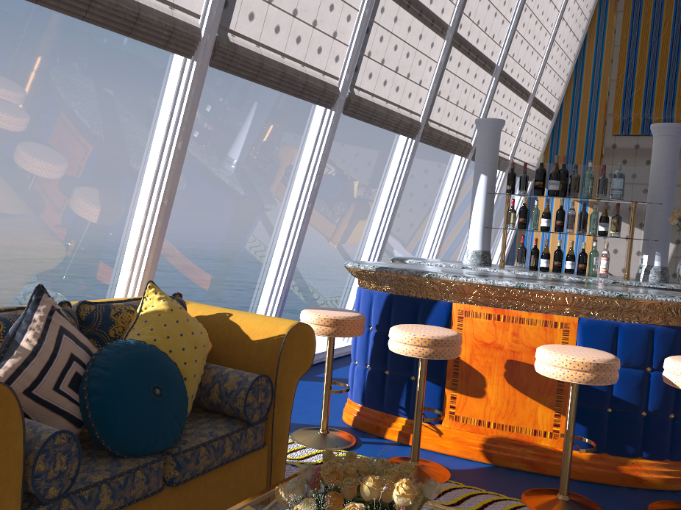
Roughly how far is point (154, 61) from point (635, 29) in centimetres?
1838

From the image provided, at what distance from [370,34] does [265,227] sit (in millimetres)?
21079

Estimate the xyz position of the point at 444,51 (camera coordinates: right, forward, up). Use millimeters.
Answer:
(974, 6103, 1911)

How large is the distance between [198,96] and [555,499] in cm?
288

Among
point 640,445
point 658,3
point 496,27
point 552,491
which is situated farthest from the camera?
point 658,3

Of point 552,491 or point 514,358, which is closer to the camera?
point 552,491

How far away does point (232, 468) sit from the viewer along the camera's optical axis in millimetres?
2709

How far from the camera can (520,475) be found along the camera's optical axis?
11.9 ft

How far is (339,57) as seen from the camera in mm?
4785

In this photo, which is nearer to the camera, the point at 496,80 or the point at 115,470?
the point at 115,470

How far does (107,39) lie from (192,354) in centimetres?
2274

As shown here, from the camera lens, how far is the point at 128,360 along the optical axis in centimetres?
239

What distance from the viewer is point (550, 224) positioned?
15.7 feet

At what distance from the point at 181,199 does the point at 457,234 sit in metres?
13.3

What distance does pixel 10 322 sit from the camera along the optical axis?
7.69ft

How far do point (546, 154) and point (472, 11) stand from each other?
4.22m

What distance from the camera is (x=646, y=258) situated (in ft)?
15.3

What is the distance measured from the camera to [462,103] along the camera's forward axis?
693 centimetres

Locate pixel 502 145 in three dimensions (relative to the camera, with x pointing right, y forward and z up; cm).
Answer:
(210, 843, 141)

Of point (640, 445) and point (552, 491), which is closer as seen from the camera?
point (552, 491)

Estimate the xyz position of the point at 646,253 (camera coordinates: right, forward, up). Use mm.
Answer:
(2200, 4685, 13)

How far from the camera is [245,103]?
25.1 m

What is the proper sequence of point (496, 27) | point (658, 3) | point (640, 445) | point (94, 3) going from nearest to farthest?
point (94, 3)
point (640, 445)
point (496, 27)
point (658, 3)
